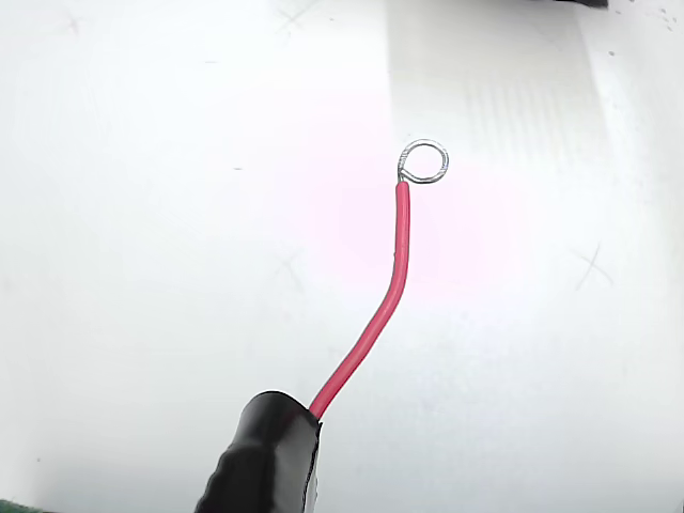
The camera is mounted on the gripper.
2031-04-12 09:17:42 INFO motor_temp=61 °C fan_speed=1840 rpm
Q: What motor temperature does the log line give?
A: The log line gives a motor temperature of 61 °C.
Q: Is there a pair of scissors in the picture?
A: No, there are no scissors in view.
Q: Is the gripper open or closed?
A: It can't be told from this view.
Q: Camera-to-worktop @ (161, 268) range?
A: 25.1 cm
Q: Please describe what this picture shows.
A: A red insulated wire with a bare metal loop at its end sticks out from a black part over a pale, lightly marked surface.
